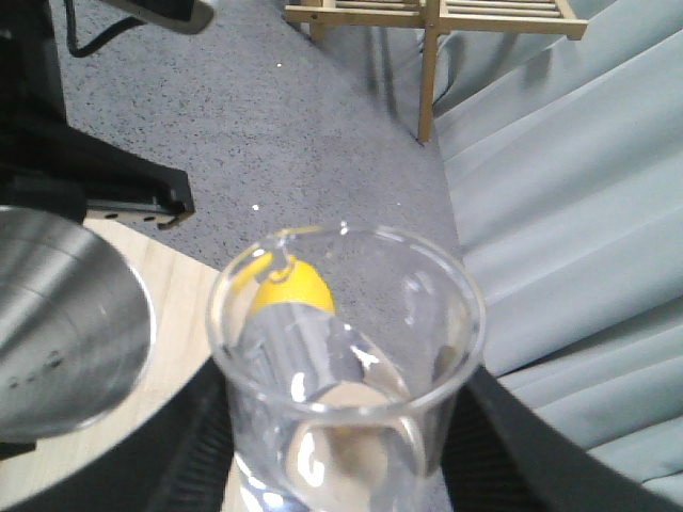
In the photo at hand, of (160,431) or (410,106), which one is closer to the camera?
(160,431)

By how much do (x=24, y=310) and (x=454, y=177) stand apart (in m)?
0.75

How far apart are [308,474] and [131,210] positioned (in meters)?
0.12

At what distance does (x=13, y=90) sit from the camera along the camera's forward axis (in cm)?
14.1

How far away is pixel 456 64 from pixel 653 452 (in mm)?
692

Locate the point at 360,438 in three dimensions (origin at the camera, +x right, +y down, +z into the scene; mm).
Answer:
(3, 37, 101)

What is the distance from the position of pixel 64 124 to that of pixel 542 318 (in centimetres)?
55.6

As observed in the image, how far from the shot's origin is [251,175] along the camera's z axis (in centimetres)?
47.1

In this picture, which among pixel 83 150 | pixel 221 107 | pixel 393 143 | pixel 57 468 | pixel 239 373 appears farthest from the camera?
pixel 393 143

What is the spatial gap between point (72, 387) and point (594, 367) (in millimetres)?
535

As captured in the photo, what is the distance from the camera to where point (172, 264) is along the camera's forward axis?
33.6 centimetres

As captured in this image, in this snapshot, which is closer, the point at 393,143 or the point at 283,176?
the point at 283,176

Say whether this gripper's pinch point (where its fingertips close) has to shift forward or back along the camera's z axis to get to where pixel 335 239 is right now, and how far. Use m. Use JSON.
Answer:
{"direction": "forward", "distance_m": 0.018}

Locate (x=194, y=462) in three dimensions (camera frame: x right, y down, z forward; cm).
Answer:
(-2.2, 3.2, 7.8)

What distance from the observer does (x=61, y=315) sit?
111 millimetres

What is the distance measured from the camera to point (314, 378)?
0.13 meters

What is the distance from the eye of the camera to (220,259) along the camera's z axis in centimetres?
39.5

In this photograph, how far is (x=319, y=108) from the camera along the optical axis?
62.8 centimetres

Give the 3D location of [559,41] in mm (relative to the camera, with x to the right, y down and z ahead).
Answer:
(311, -295, 764)

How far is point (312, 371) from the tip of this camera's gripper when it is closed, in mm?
16

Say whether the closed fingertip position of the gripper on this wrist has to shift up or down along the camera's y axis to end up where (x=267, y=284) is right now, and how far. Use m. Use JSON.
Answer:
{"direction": "up", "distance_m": 0.022}

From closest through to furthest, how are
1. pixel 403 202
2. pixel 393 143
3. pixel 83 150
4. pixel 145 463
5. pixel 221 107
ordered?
pixel 145 463 < pixel 83 150 < pixel 221 107 < pixel 403 202 < pixel 393 143

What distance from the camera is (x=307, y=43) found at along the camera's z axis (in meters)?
0.69

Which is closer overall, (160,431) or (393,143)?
(160,431)

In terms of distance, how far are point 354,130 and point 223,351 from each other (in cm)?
59.1

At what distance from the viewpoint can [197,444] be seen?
0.08 meters

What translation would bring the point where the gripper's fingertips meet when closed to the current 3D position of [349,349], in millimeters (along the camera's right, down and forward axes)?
(0, -4, 20)
